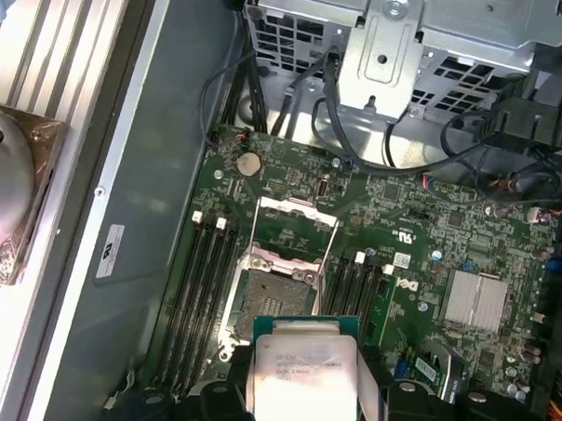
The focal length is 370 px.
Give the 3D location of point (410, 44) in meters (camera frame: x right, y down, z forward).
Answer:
(0.084, -0.108, 0.238)

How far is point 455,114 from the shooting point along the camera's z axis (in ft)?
1.061

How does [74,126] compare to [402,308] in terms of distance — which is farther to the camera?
[74,126]

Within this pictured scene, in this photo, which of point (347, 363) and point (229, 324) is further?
point (229, 324)

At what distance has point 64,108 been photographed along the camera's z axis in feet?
1.158

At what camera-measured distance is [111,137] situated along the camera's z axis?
0.558 feet

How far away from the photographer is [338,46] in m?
0.266

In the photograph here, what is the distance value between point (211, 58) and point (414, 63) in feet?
0.479

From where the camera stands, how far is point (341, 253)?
0.308 metres

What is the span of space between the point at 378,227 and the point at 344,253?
0.036m

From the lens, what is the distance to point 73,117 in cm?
35.2

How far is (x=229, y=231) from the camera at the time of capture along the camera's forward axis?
30.5cm

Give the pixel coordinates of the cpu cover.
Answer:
(299,209)

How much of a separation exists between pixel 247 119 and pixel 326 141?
74mm

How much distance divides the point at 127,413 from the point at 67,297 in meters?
0.087

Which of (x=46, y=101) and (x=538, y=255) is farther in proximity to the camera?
(x=46, y=101)

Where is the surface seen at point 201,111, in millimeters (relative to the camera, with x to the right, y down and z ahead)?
(-60, -76, 282)

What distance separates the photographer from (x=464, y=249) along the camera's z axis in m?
0.305
